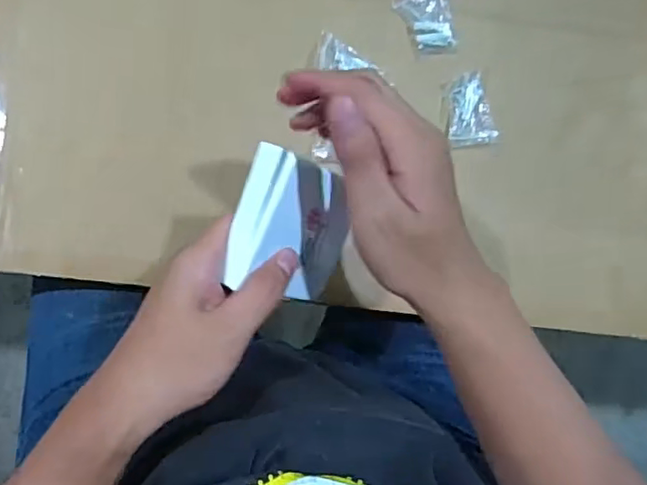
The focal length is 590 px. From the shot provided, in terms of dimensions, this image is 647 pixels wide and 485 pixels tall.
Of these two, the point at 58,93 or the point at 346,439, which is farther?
the point at 58,93

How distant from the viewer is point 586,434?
35.2 centimetres

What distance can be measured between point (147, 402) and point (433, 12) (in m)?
0.393

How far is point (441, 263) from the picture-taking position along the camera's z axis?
32.3 cm

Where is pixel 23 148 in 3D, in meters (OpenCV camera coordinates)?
(-0.241, -0.076, 0.462)

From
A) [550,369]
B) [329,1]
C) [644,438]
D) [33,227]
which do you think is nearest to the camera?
[550,369]

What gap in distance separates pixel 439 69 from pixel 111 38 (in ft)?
0.918

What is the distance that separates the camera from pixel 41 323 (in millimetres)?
509

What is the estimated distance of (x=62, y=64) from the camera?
1.549 ft

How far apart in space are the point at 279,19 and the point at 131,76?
138mm

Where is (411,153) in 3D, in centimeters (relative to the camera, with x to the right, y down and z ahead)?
(4.5, -4.6, 31.2)

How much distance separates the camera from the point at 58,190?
46.3cm

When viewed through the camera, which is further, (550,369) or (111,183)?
(111,183)

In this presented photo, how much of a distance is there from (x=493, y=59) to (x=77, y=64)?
0.353 meters

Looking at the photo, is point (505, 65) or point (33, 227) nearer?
point (33, 227)

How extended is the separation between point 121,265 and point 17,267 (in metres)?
0.080

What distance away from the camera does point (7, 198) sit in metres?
0.458

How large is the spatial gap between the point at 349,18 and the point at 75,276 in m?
0.319

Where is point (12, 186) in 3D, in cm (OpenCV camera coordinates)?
(-24.9, -4.5, 45.9)

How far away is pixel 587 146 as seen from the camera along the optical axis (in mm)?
535

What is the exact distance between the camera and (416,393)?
1.438ft

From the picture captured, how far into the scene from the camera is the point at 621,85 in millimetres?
543

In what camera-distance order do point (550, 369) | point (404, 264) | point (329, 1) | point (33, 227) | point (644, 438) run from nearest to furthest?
point (404, 264) < point (550, 369) < point (33, 227) < point (329, 1) < point (644, 438)
